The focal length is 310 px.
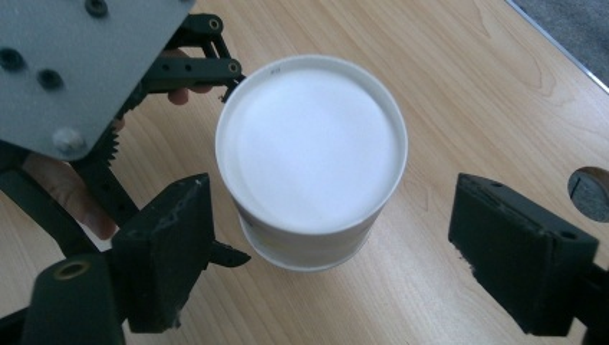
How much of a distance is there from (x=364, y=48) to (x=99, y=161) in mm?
263

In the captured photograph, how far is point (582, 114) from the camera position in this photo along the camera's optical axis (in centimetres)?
28.7

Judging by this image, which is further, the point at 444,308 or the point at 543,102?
the point at 543,102

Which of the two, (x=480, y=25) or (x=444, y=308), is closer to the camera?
(x=444, y=308)

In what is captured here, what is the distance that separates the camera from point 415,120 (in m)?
0.287

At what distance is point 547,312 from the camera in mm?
67

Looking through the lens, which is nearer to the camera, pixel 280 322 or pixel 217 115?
pixel 280 322

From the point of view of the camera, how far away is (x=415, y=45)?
0.311 m

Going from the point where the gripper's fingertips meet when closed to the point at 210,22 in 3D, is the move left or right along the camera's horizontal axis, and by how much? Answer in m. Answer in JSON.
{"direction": "left", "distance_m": 0.056}

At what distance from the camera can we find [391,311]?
0.240m

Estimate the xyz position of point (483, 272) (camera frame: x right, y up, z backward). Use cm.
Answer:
(4.8, -2.7, -8.4)

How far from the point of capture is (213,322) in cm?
23.9

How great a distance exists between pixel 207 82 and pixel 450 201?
21.6 centimetres

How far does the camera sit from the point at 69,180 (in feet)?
0.401

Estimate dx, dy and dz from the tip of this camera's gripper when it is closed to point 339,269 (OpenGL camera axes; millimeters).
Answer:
(20, -71, -137)

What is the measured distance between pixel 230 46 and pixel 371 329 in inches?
11.29

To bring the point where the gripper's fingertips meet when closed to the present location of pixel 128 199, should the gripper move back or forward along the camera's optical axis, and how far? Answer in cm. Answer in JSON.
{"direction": "forward", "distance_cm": 1.8}

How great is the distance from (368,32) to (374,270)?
0.231m

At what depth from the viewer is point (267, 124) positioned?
10.4cm

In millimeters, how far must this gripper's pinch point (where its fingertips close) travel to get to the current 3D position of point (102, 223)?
95

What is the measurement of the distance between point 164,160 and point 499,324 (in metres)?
0.305

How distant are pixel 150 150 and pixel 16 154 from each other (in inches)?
7.00

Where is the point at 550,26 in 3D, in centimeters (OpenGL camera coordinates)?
(84.2, 49.6, -105.7)

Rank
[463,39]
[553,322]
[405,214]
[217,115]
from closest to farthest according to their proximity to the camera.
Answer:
[553,322] < [405,214] < [217,115] < [463,39]

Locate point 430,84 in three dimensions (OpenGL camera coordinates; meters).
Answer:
(0.121, 0.084, -0.298)

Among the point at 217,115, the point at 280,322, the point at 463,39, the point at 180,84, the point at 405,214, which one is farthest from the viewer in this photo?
the point at 463,39

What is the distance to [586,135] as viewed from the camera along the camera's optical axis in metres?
0.281
